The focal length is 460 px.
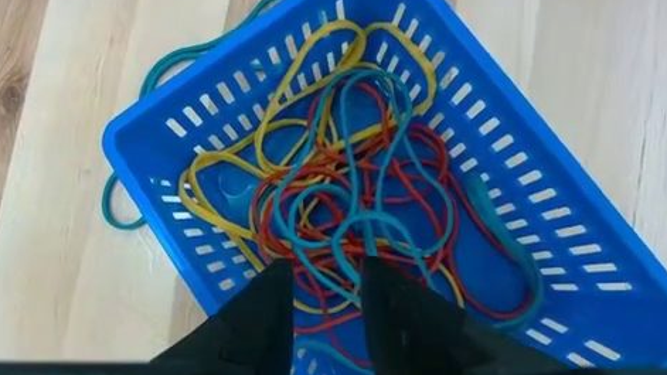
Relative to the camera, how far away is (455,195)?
7.52 inches

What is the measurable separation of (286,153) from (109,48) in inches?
3.86

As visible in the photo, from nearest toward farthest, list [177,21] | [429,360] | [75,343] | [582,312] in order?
[429,360] → [582,312] → [75,343] → [177,21]

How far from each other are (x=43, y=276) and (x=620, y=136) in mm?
252

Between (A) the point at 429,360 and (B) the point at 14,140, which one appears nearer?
(A) the point at 429,360

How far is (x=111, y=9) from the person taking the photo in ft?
0.677

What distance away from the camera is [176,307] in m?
0.187

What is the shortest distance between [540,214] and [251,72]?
109mm

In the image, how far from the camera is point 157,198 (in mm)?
143

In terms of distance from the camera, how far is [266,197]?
0.185m

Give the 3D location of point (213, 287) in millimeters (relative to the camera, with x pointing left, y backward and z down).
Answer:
(36, -133, 30)

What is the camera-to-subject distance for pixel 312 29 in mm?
159

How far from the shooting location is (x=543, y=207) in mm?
158

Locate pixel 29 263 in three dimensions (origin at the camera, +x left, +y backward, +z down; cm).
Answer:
(13.4, -18.9, 3.4)

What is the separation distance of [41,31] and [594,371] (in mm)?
246

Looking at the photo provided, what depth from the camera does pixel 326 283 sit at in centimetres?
17.7

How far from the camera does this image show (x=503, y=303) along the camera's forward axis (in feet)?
0.613

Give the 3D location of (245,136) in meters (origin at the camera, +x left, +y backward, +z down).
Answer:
(0.037, -0.187, -0.021)

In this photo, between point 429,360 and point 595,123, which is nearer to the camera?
point 429,360

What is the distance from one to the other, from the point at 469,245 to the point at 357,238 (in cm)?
4.6

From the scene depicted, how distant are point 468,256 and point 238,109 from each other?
10.8 cm

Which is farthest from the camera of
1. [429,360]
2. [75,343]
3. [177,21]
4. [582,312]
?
[177,21]
